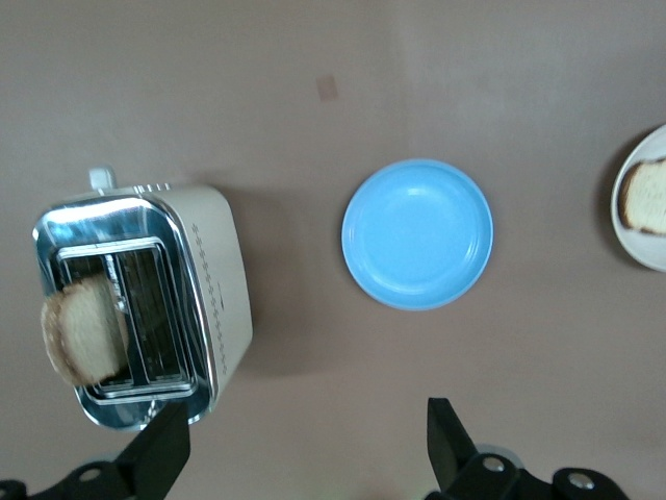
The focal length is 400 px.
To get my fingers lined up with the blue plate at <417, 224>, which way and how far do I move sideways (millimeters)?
119 to the right
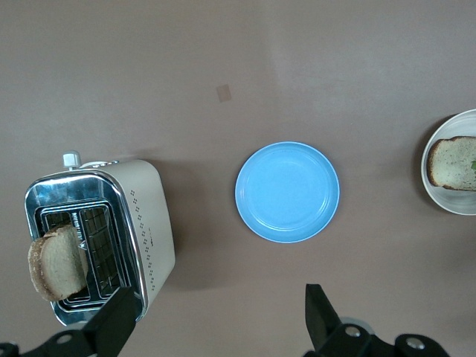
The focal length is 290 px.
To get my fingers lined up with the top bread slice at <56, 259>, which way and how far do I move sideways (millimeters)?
246 to the left
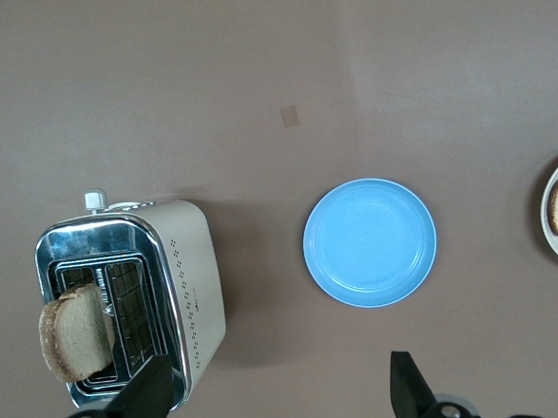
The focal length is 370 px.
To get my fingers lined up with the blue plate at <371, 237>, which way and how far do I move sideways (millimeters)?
108 to the right
